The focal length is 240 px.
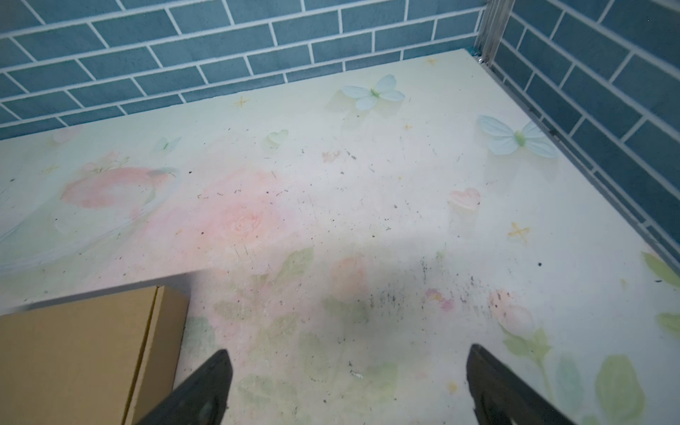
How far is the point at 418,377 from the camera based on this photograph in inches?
8.37

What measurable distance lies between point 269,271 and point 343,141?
0.219 m

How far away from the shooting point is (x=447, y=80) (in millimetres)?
440

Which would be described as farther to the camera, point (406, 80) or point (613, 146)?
point (406, 80)

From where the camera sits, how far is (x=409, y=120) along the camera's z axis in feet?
1.286

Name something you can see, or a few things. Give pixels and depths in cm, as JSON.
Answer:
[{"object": "paper box", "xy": [73, 360], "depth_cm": 20.8}]

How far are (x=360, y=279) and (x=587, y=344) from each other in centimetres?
21.1

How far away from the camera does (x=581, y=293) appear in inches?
9.34

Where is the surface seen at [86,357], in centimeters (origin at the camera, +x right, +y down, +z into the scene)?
(-22.7, 11.0, 20.8)

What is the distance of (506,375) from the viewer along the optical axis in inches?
2.99

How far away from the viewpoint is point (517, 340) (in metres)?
0.221

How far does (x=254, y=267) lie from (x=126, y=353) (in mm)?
124

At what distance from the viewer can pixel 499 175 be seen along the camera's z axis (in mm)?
320

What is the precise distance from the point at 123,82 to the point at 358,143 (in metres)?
0.480

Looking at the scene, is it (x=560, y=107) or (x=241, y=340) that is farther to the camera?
(x=560, y=107)

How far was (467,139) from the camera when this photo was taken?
359 mm

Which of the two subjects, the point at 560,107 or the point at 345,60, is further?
the point at 345,60

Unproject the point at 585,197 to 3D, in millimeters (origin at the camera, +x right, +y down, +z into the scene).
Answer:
(292, -29, 292)
